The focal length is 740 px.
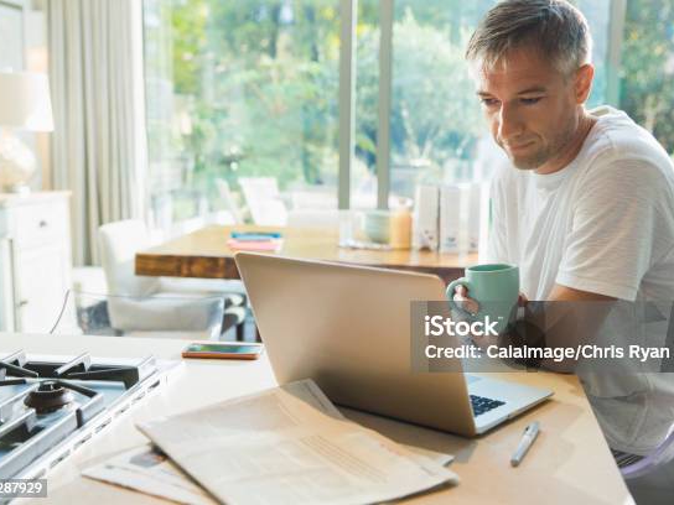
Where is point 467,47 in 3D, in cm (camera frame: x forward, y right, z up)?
(138, 24, 38)

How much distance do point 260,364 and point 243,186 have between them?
13.7 ft

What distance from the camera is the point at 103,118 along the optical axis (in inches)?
211

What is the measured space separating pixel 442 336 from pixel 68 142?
16.9 ft

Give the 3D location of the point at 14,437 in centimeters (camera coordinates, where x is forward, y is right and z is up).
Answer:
(80, -35, -20)

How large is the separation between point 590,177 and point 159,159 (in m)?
4.76

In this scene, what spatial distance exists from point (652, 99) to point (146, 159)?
3.59 metres

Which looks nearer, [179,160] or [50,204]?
[50,204]

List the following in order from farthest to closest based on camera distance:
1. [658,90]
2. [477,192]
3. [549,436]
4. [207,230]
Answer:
1. [658,90]
2. [207,230]
3. [477,192]
4. [549,436]

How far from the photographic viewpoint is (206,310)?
7.33 feet

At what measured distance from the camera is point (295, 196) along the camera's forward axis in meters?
5.37

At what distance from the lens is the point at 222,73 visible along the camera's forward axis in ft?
17.7

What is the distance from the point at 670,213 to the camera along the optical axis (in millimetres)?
1215

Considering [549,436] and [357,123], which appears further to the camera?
[357,123]

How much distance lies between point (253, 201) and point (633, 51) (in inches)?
108

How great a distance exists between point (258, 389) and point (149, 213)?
476 centimetres

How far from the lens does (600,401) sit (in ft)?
4.17

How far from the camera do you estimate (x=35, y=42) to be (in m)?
5.17

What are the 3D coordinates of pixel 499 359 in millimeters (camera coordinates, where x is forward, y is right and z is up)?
(1171, 259, -170)

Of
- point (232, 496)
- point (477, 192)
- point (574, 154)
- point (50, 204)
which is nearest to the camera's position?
point (232, 496)

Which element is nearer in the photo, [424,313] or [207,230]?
[424,313]

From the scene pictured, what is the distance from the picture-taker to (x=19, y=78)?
3679 mm

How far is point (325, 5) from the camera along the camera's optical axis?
5118 mm
